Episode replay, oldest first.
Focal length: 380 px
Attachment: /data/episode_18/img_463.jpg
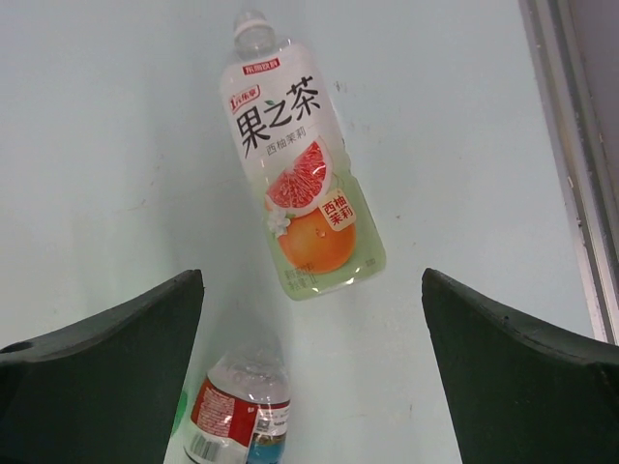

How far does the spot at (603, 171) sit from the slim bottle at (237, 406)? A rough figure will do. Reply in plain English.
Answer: Close to 0.37 m.
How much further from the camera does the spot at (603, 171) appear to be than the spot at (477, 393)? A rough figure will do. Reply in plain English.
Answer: That's about 0.24 m.
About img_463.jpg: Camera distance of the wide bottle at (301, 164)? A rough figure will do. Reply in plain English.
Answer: It's roughly 0.26 m from the lens.
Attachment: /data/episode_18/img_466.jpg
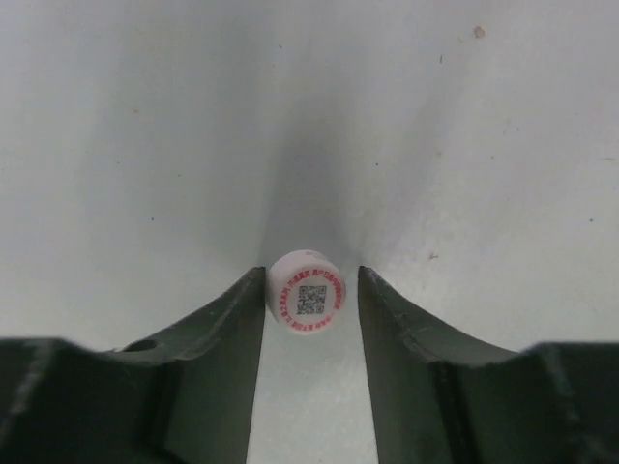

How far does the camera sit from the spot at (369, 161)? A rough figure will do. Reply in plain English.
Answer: I'd estimate 0.15 m.
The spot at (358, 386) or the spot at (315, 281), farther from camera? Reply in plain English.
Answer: The spot at (358, 386) is further away.
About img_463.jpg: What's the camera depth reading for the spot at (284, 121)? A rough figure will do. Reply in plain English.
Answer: 0.26 m.
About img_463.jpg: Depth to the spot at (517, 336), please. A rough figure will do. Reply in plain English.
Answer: 0.08 m.
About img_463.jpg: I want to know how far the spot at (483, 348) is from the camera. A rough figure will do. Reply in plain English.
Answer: It's about 0.10 m away.
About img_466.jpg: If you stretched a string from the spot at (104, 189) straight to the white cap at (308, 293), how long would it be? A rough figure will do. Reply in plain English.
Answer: Roughly 0.09 m.
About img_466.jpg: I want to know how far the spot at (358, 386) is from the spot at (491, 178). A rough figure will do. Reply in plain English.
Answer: Estimated: 0.10 m.
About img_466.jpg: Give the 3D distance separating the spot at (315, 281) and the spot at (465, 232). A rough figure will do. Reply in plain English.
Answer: Close to 0.07 m.
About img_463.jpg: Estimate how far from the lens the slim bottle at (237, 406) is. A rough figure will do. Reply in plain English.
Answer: Roughly 0.28 m.
